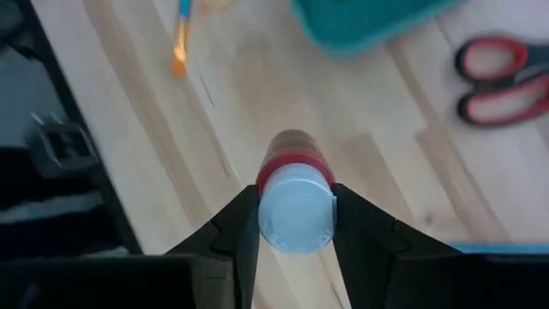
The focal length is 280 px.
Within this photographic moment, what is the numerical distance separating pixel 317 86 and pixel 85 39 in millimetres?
272

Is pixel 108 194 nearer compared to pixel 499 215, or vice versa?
pixel 499 215

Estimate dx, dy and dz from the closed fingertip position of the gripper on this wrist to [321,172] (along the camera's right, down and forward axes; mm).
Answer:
(8, -10, -2)

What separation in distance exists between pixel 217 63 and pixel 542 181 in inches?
11.75

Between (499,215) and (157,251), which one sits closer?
(499,215)

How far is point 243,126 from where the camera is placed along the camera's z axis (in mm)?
276

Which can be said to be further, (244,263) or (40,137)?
(40,137)

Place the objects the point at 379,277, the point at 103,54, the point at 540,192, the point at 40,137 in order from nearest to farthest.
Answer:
the point at 379,277 → the point at 540,192 → the point at 40,137 → the point at 103,54

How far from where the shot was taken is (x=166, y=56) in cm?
29.2

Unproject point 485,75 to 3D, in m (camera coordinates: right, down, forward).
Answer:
(0.170, -0.061, 0.220)

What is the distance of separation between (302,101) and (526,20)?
18.5cm

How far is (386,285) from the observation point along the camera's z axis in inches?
2.51

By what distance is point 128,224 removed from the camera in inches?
12.40

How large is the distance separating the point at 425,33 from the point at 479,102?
71 millimetres

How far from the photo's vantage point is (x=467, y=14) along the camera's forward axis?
0.735ft

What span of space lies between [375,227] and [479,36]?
0.236 metres

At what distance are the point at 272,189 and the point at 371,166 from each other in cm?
18.4

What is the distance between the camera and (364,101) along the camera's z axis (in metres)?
0.247

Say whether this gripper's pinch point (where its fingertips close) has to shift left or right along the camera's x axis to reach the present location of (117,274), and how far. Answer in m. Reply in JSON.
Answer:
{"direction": "left", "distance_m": 0.029}

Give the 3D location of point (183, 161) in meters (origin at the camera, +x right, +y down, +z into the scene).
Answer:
(-0.095, 0.011, 0.294)

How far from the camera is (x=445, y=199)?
0.774 feet

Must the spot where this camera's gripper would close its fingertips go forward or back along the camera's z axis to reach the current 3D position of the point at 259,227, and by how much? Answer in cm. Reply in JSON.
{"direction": "back", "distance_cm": 1.9}

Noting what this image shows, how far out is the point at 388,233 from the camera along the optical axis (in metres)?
0.067

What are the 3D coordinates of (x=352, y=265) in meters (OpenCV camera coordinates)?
(0.024, 0.034, 0.081)

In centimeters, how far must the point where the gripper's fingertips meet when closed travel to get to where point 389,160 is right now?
16.5

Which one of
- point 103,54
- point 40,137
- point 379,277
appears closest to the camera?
point 379,277

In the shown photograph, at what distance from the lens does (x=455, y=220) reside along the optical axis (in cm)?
23.5
